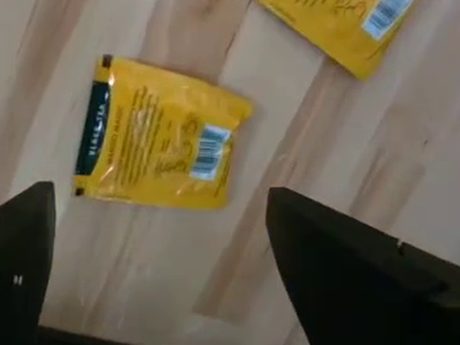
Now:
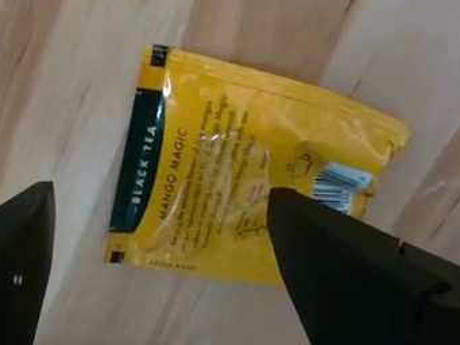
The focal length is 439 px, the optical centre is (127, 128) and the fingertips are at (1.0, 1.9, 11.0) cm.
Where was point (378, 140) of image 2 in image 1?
[233, 110]
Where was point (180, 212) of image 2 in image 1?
[119, 159]
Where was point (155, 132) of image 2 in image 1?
[104, 108]
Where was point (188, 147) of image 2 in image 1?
[124, 117]
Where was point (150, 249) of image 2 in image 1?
[100, 186]
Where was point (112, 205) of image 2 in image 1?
[77, 157]
